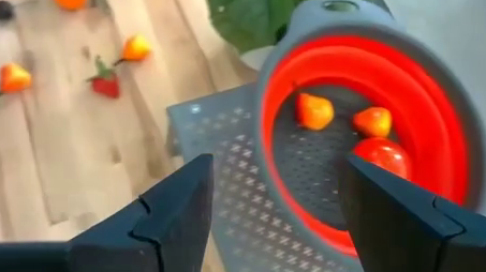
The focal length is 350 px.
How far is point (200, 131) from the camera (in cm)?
30.9
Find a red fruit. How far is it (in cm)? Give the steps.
Position in the image: (377, 150)
Edge pixels: (360, 141), (411, 167)
Apparent size = sqrt((411 - 360)^2 + (167 - 141)^2) = 57 px
Actual size ≈ 4.8 cm
Distance = focal length * actual size / apparent size = 350 * 4.8 / 57 = 29.5 cm
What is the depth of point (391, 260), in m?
0.08
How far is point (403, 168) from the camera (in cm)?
29.0
